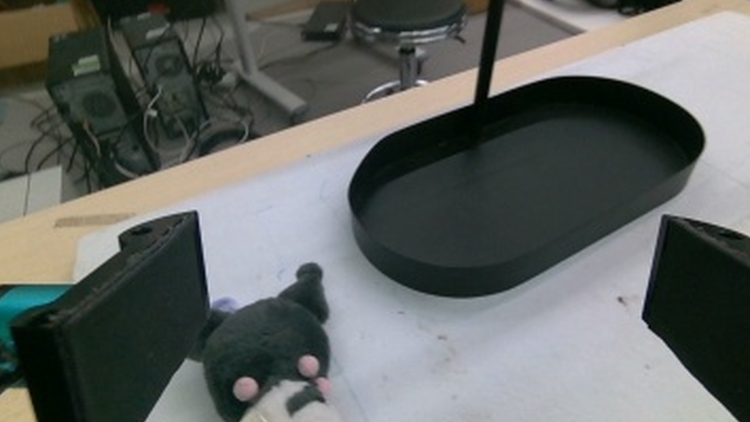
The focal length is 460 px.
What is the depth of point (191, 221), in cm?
8.8
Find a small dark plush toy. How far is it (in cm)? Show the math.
Position in the image: (261, 353)
Endpoints: (205, 379), (329, 360)
Apparent span = sqrt((329 - 205)**2 + (379 - 360)**2) = 125 px
Actual span ~ 5.7 cm
Depth = focal length * actual span / apparent span = 460 * 5.7 / 125 = 21.0 cm
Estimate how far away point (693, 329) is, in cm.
8.2
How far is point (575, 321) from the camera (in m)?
0.273
